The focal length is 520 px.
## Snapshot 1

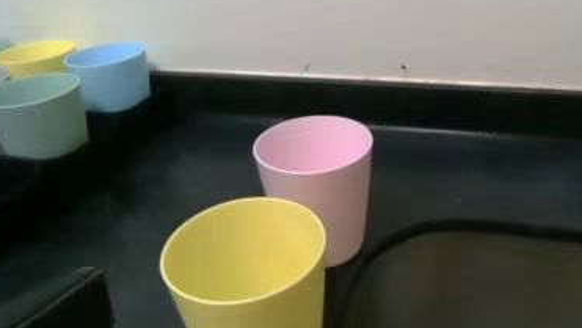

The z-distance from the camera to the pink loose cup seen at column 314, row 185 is 30.3 centimeters.
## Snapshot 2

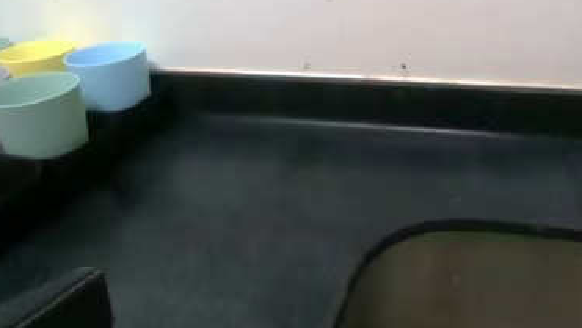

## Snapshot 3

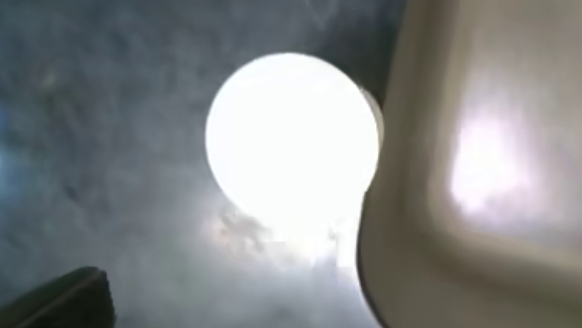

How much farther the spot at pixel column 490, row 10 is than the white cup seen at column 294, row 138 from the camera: 20.2 centimeters.
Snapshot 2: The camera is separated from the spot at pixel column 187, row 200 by 44.1 centimeters.
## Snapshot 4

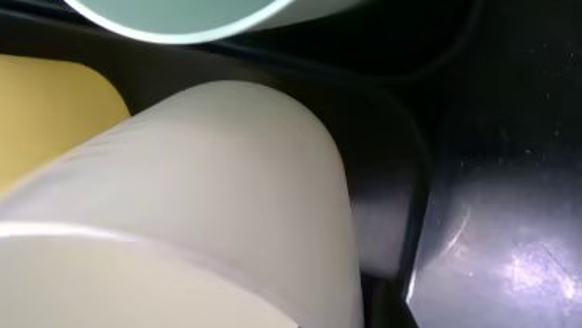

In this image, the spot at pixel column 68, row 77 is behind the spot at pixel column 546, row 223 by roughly 3.1 centimeters.
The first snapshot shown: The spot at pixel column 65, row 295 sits 9.4 centimeters from the camera.
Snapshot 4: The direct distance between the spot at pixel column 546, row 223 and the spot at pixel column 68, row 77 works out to 15.2 centimeters.
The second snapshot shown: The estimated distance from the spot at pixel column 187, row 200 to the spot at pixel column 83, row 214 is 8.2 centimeters.
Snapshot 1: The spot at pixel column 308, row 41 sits 51.3 centimeters from the camera.
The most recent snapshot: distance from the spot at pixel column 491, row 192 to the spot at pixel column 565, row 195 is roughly 2.0 centimeters
